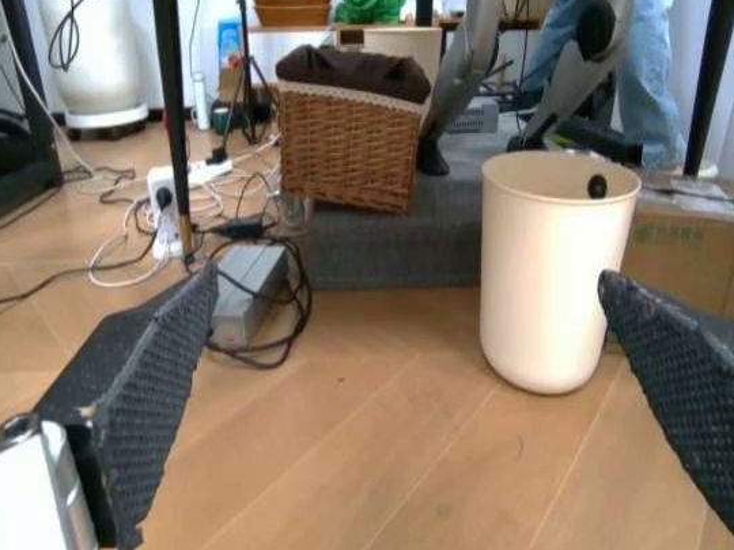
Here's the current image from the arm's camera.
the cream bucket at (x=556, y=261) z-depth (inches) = 24.1
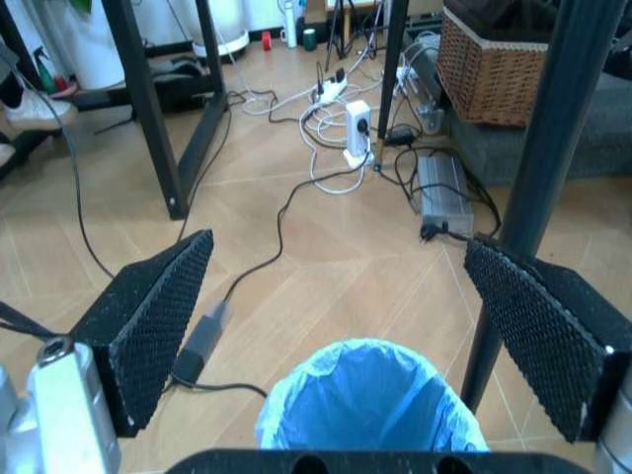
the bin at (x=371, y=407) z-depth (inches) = 18.5
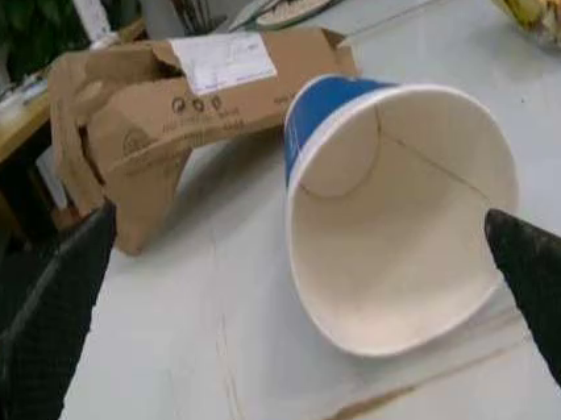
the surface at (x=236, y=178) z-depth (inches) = 13.6
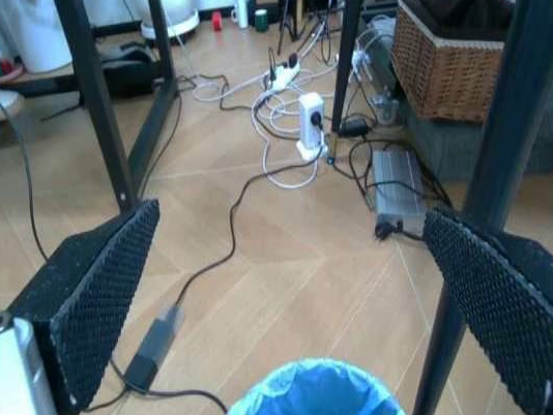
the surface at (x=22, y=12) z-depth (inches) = 76.5
